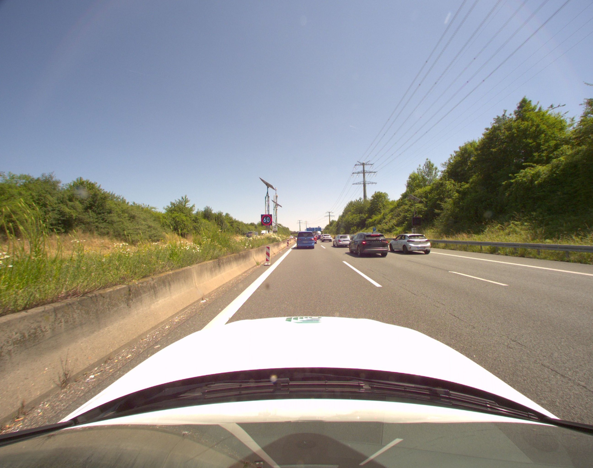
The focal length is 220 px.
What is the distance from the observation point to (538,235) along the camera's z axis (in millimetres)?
15206

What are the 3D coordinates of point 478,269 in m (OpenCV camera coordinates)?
(7.04, 1.44, 8.77)

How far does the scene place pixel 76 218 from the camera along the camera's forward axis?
2635cm

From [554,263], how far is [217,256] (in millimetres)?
14134

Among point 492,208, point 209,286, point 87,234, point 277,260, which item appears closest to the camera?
point 209,286

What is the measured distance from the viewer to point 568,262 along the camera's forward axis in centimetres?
1013

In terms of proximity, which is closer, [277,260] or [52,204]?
[277,260]

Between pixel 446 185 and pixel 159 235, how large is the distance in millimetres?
45491

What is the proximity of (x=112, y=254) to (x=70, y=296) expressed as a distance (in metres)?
1.41

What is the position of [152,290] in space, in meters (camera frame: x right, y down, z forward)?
(-2.55, 0.99, 3.82)

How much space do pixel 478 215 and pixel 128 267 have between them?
1152 inches

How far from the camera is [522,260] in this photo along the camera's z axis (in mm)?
11158

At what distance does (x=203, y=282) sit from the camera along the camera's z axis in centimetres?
573

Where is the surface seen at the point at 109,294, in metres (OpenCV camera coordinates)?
(-2.59, 0.83, 3.01)

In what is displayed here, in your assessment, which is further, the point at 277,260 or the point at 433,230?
the point at 433,230

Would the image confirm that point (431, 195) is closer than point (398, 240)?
No

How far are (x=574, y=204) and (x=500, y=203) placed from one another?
582cm

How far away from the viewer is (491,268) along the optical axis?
888 cm

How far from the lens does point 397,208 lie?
44812mm

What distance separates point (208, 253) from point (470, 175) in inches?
1398

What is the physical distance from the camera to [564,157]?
17208 mm

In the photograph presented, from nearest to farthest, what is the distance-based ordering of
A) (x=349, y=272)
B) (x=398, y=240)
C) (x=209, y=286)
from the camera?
1. (x=209, y=286)
2. (x=349, y=272)
3. (x=398, y=240)

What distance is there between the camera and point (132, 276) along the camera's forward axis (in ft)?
11.6
